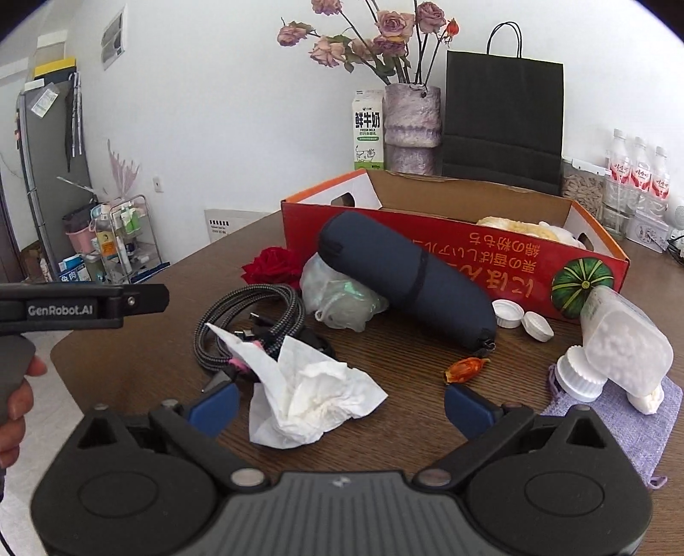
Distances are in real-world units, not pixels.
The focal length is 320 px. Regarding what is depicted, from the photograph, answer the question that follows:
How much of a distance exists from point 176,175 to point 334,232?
1.392 metres

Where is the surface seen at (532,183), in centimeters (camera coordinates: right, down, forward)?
(38.6, -25.5, 52.8)

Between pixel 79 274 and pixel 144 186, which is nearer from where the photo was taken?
pixel 144 186

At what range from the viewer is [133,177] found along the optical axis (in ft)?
4.641

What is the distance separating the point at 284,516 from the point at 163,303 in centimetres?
18.3

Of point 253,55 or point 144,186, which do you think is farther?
point 144,186

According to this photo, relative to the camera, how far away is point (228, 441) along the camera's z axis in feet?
0.533

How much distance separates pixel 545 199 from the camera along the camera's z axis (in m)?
0.366

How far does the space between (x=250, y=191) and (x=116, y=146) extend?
121.0 centimetres

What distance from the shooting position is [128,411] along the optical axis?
17.7 centimetres

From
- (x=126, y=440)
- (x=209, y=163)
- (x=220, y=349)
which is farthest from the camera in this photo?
(x=209, y=163)

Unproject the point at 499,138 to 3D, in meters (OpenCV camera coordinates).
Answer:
(0.318, -0.345, 0.521)

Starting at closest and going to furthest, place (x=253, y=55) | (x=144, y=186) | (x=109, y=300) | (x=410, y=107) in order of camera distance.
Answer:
(x=109, y=300)
(x=410, y=107)
(x=253, y=55)
(x=144, y=186)

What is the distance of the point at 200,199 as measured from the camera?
122.1 cm

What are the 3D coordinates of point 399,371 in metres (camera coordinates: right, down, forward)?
(0.037, 0.041, 0.204)

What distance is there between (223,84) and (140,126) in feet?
2.307

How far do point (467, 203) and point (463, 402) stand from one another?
39.9cm

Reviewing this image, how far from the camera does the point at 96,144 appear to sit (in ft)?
4.876

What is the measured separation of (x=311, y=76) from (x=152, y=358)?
875mm

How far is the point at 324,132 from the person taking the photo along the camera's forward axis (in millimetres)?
817

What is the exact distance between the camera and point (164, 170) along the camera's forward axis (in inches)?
49.13

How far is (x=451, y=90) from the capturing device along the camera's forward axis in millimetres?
518
